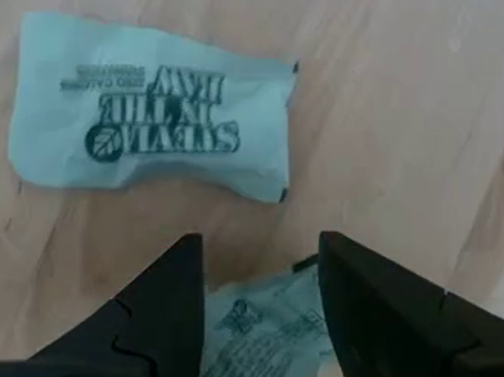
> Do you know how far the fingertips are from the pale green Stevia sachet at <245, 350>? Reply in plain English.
The Euclidean distance from the gripper fingertips to the pale green Stevia sachet at <245, 350> is 2.3 centimeters.
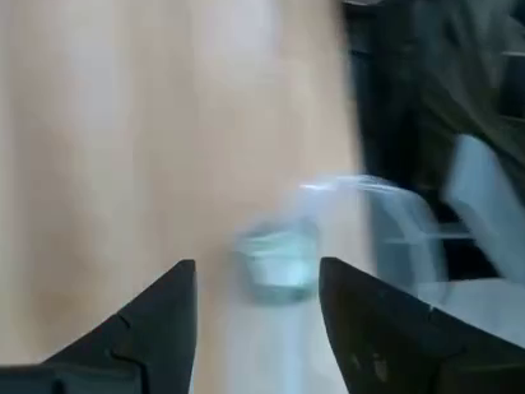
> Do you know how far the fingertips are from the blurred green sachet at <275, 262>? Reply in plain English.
The Euclidean distance from the gripper fingertips to the blurred green sachet at <275, 262> is 9.4 centimeters.
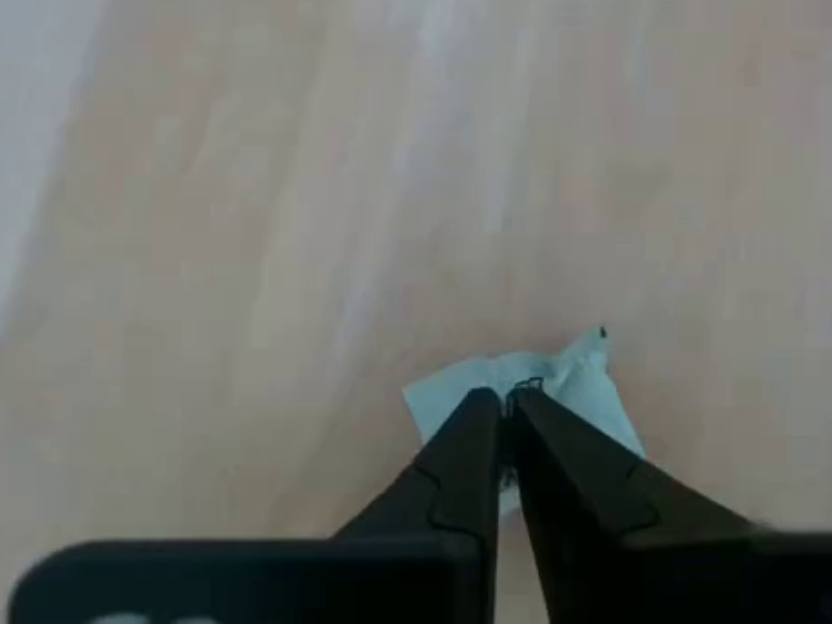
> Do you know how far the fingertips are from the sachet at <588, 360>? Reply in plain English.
The Euclidean distance from the gripper fingertips to the sachet at <588, 360> is 2.2 centimeters.
